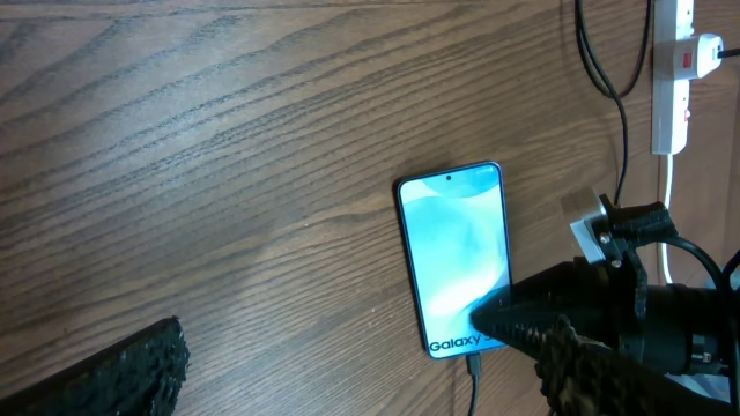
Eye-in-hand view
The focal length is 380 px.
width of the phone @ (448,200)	8.1 centimetres
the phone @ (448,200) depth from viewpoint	27.9 centimetres
